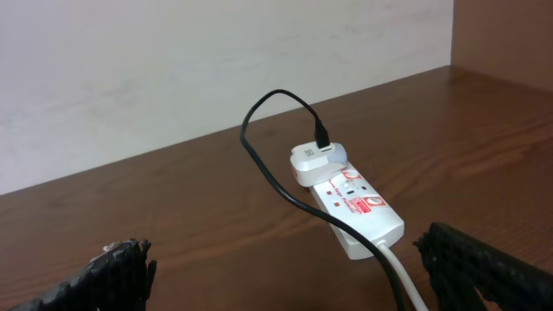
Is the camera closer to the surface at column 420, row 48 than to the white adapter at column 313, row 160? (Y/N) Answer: N
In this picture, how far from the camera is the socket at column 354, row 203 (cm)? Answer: Maybe 30.5 cm.
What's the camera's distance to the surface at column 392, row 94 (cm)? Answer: It's roughly 57.6 cm from the lens.
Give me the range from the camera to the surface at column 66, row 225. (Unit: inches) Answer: 16.6 in or so.
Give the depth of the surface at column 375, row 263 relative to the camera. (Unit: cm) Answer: Somewhere near 26.9 cm.
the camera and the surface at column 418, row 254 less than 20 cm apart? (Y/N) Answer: N
